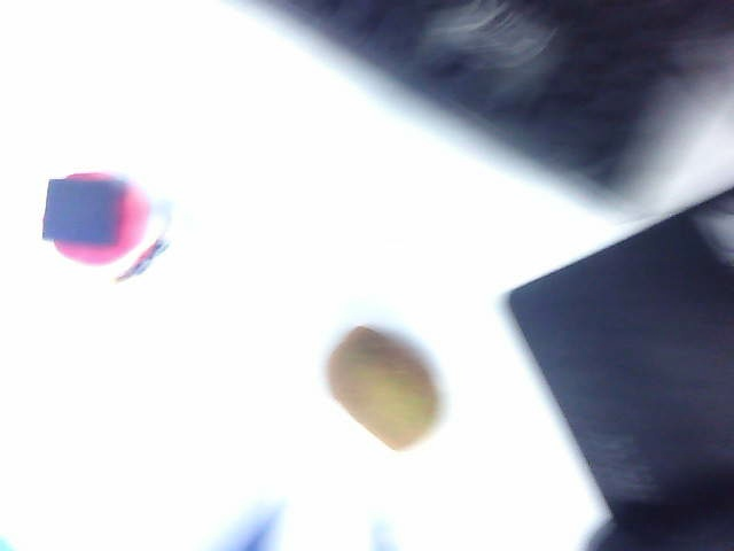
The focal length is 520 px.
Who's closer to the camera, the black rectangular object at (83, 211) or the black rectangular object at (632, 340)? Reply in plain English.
Between the black rectangular object at (83, 211) and the black rectangular object at (632, 340), the lens is nearest to the black rectangular object at (83, 211).
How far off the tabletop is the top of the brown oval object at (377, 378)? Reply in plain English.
Measured up from the tabletop, the highest point of the brown oval object at (377, 378) is at 2.1 in.
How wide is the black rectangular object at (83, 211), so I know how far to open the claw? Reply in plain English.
The estimated width of the black rectangular object at (83, 211) is 1.4 in.
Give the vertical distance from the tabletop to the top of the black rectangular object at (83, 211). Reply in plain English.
Measured up from the tabletop, the highest point of the black rectangular object at (83, 211) is at 2.1 in.
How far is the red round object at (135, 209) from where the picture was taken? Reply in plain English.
The red round object at (135, 209) sits 10.2 in from the camera.
